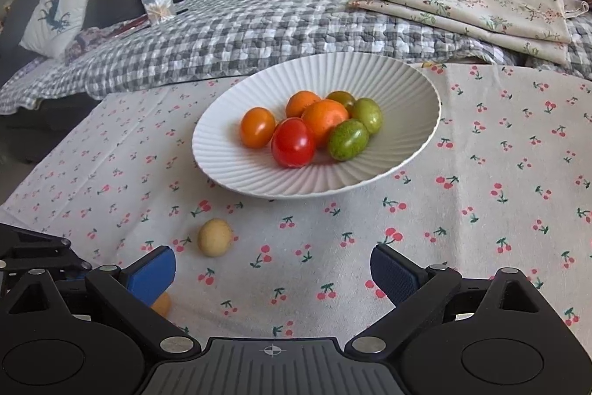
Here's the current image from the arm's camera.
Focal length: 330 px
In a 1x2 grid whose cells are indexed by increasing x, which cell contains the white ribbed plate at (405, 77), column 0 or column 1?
column 1

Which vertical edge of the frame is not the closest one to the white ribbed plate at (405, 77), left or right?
left

